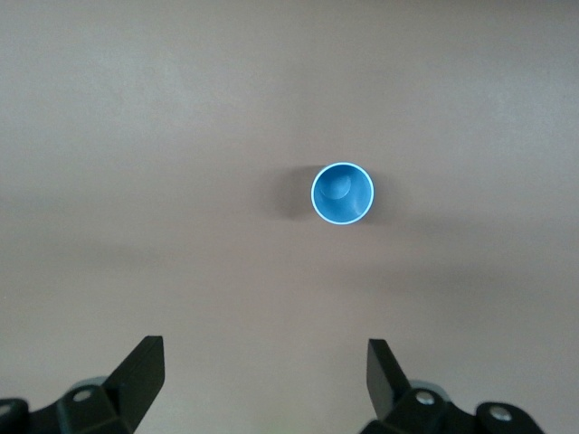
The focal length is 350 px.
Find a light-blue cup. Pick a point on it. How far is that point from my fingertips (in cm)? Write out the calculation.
Where the fingertips would meet: at (268, 345), depth ~ 16.4 cm
Light-blue cup: at (342, 187), depth ~ 53.8 cm
Forward = object depth - fingertip depth = 53.8 - 16.4 = 37.4 cm
Right of the fingertips ~ 8.8 cm
Down from the fingertips ~ -10.7 cm
Straight-line distance = sqrt(forward**2 + right**2 + down**2) = sqrt(37.4**2 + 8.8**2 + (-10.7)**2) = 39.9 cm
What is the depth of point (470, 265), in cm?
56.0
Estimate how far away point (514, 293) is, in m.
0.568
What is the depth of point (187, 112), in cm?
52.1
